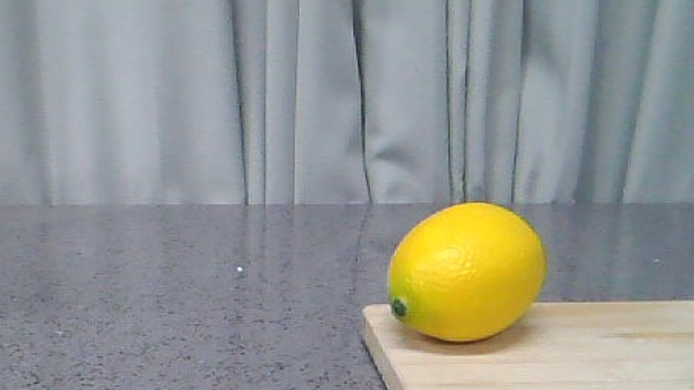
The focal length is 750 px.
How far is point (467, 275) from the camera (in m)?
0.354
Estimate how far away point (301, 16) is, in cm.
67.9
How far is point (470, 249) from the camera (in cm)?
35.8
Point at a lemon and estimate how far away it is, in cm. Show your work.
Location: (467, 271)
Endpoints: (389, 272), (544, 272)
Span in pixels = 544 - 389 = 155 px
Real span ≈ 7.6 cm
Depth = focal length · real span / span in pixels = 750 · 7.6 / 155 = 36.8 cm
